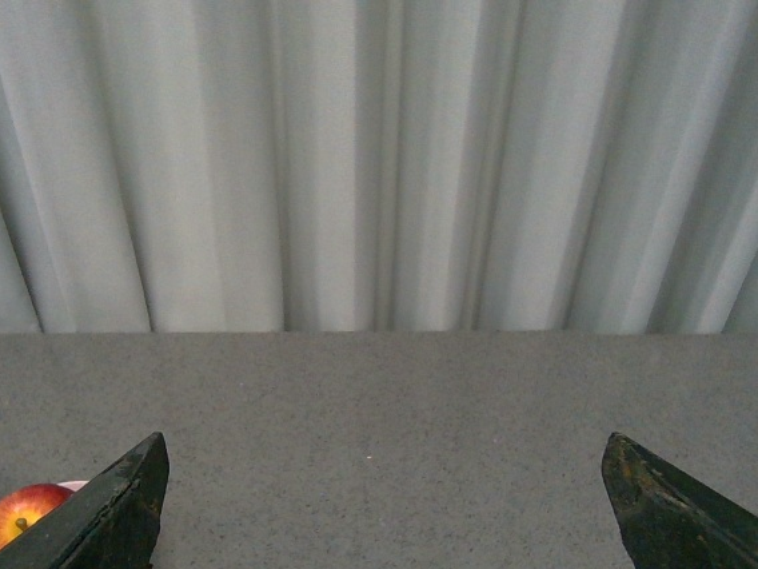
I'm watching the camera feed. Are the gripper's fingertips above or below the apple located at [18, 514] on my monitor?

above

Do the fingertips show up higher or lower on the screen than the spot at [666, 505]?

higher

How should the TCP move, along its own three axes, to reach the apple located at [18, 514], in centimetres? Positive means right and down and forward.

-21.0, 20.4, 15.6

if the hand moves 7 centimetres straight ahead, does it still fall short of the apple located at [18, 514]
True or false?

true

